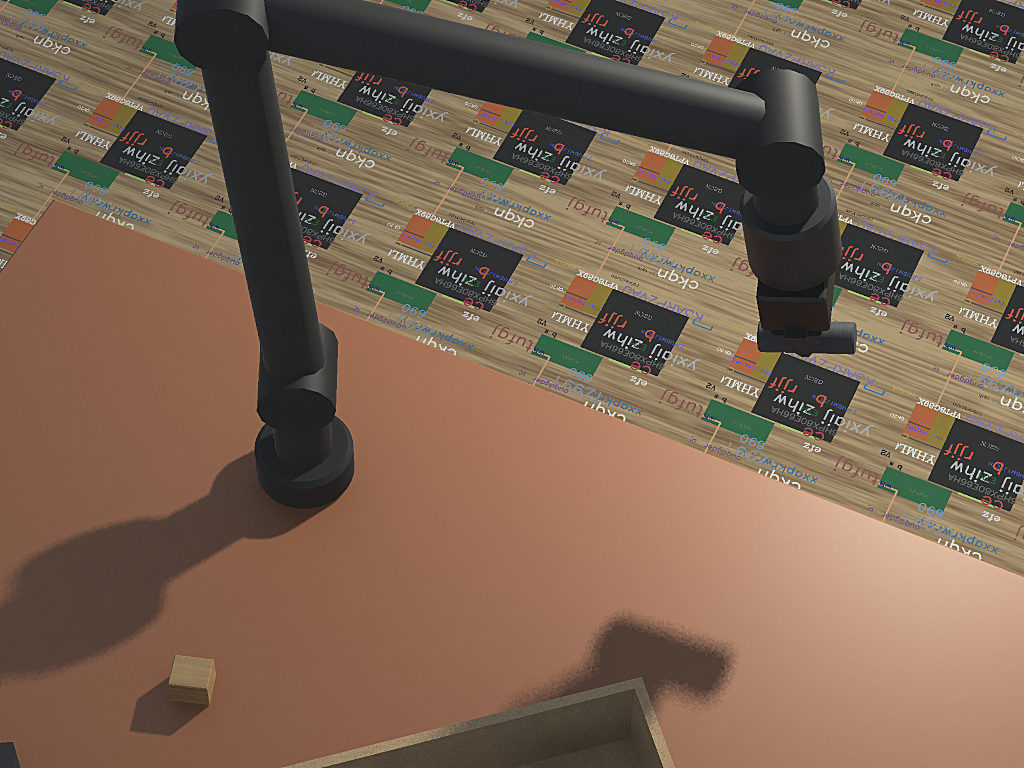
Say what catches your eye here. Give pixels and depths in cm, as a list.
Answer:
- block (192, 679): 192.6 cm

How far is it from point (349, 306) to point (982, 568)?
1.20 metres

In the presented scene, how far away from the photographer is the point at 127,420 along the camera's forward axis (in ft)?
6.84

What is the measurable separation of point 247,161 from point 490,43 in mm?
182

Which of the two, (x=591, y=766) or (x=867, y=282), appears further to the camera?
(x=867, y=282)

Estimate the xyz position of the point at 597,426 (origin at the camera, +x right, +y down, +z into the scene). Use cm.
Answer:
(6.6, 3.3, 208.9)

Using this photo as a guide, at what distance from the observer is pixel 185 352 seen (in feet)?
6.97

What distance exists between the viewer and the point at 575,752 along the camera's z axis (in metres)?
1.92

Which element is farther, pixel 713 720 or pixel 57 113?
pixel 57 113

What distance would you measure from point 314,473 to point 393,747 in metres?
0.26

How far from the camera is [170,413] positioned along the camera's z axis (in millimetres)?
2090

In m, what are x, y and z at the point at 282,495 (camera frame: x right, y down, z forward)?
(-0.173, 0.084, 2.027)

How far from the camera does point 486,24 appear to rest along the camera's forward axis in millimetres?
3327

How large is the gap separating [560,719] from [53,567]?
0.41 meters

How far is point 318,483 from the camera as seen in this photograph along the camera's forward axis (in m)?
2.02

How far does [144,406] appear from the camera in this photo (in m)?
2.09

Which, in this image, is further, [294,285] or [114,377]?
[114,377]

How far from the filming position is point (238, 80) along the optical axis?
1.67 m
